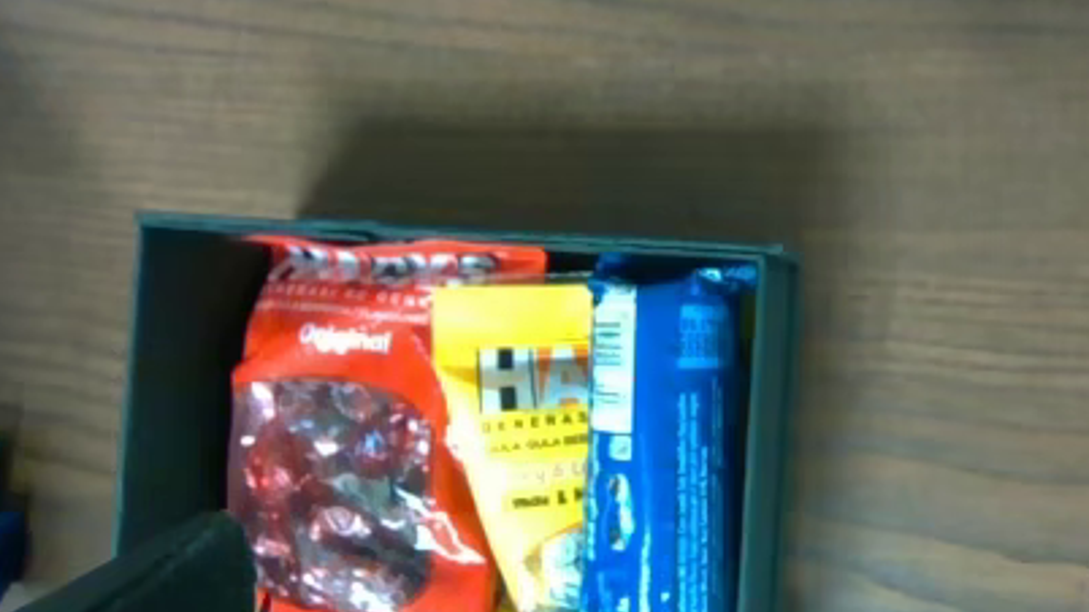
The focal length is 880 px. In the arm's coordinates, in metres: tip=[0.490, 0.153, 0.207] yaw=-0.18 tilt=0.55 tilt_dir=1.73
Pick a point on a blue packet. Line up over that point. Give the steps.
Blue packet: pixel (665, 331)
Spot straight below the gripper: (790, 420)
Error right in the picture ≈ -0.031 m
Error up in the picture ≈ 0.028 m
Picture right, in the arm's axes = (cos(yaw), sin(yaw)) = (cos(-0.18), sin(-0.18)) = (0.984, -0.179)
Picture up, in the arm's axes = (-sin(yaw), cos(yaw)) = (0.179, 0.984)
Move = error right * picture right + error up * picture up = -0.031 * (0.984, -0.179) + 0.028 * (0.179, 0.984) = (-0.025, 0.033) m
Goal = tip + move = (0.490, 0.153) + (-0.025, 0.033) = (0.465, 0.186) m
Length of the move = sqrt((-0.025)^2 + 0.033^2) = 0.041 m
Lined up to begin with (within 0.02 m)? 0.041 >= 0.02, so no
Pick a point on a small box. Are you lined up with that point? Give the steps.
Small box: pixel (201, 266)
Spot straight below the gripper: (790, 420)
Error right in the picture ≈ -0.189 m
Error up in the picture ≈ 0.048 m
Picture right, in the arm's axes = (cos(yaw), sin(yaw)) = (cos(-0.18), sin(-0.18)) = (0.984, -0.179)
Picture up, in the arm's axes = (-sin(yaw), cos(yaw)) = (0.179, 0.984)
Move = error right * picture right + error up * picture up = -0.189 * (0.984, -0.179) + 0.048 * (0.179, 0.984) = (-0.177, 0.081) m
Goal = tip + move = (0.490, 0.153) + (-0.177, 0.081) = (0.313, 0.234) m
Length of the move = sqrt((-0.177)^2 + 0.081^2) = 0.195 m
Lined up (within 0.02 m)? 0.195 >= 0.02, so no
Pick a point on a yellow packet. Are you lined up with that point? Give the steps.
Yellow packet: pixel (507, 329)
Spot straight below the gripper: (790, 420)
Error right in the picture ≈ -0.085 m
Error up in the picture ≈ 0.028 m
Picture right, in the arm's axes = (cos(yaw), sin(yaw)) = (cos(-0.18), sin(-0.18)) = (0.984, -0.179)
Picture up, in the arm's axes = (-sin(yaw), cos(yaw)) = (0.179, 0.984)
Move = error right * picture right + error up * picture up = -0.085 * (0.984, -0.179) + 0.028 * (0.179, 0.984) = (-0.079, 0.043) m
Goal = tip + move = (0.490, 0.153) + (-0.079, 0.043) = (0.411, 0.196) m
Length of the move = sqrt((-0.079)^2 + 0.043^2) = 0.090 m
Lined up (within 0.02 m)? 0.090 >= 0.02, so no
